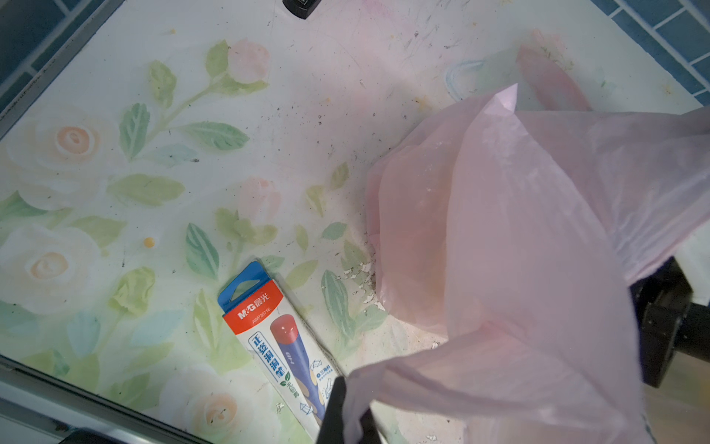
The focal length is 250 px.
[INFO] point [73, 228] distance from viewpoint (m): 0.201
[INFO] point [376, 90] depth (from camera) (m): 0.281
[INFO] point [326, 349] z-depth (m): 0.234
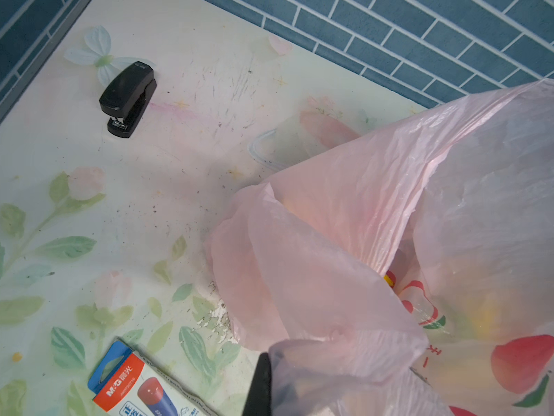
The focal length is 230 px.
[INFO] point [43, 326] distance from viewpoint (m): 0.229
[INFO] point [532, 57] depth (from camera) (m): 0.517
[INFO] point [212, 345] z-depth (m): 0.271
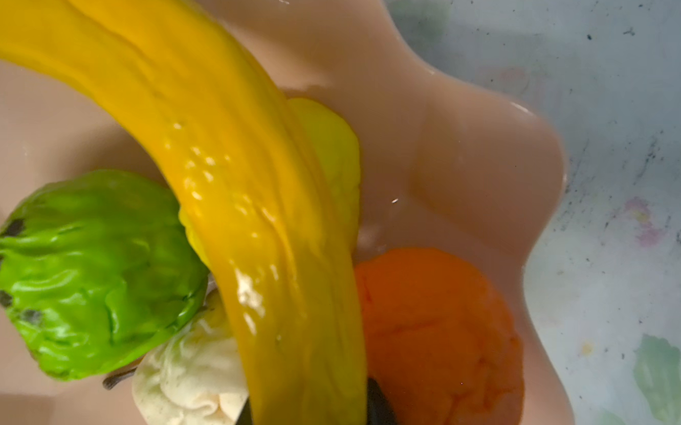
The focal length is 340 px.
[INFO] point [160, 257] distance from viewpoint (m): 0.109
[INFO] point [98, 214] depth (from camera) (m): 0.101
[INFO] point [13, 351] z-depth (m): 0.135
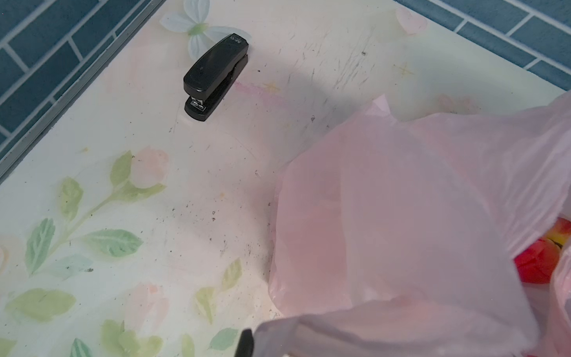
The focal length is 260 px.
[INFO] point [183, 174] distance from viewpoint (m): 0.279
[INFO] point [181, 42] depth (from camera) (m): 0.338
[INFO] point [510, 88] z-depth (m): 0.446
